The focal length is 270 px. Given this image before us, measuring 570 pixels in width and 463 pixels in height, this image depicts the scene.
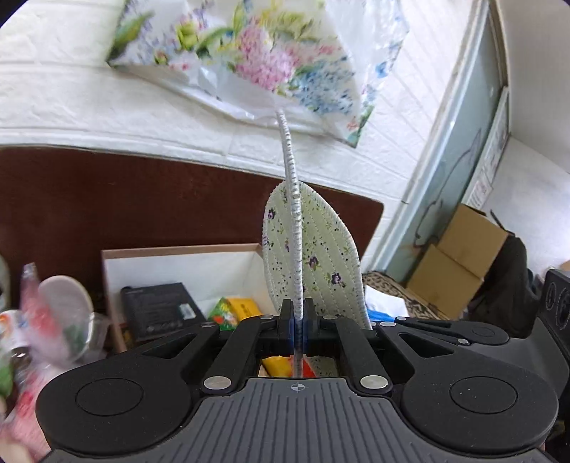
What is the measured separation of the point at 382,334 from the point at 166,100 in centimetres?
34.2

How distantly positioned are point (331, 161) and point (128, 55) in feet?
1.445

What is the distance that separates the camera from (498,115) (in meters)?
1.264

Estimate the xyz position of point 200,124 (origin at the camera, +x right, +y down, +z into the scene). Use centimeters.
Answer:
(-12.9, -16.2, 32.5)

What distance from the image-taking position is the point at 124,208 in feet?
0.952

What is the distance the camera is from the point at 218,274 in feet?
1.440

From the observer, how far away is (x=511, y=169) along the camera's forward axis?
193.4 cm

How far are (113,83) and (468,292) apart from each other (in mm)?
1556

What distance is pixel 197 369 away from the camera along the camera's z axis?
6.9 cm

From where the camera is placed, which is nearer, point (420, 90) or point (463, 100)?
point (420, 90)

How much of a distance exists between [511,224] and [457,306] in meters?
1.606

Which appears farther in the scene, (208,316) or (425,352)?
(208,316)

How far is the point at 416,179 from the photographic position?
2.822 ft

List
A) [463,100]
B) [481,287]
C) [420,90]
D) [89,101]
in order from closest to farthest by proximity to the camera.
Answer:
[89,101] → [420,90] → [463,100] → [481,287]

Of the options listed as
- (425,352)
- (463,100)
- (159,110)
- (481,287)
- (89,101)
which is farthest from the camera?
(481,287)

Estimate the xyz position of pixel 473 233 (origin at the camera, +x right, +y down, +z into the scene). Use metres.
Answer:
(0.921, -0.043, 1.146)

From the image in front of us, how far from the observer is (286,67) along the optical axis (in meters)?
0.305

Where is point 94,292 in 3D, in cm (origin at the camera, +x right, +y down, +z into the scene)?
(-29.5, 7.6, 30.7)

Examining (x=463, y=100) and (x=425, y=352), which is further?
(x=463, y=100)

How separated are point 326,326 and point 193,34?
11.59 inches

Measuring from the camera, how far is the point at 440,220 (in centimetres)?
135.1

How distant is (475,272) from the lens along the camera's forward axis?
1145 millimetres

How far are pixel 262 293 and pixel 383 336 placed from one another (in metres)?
0.385
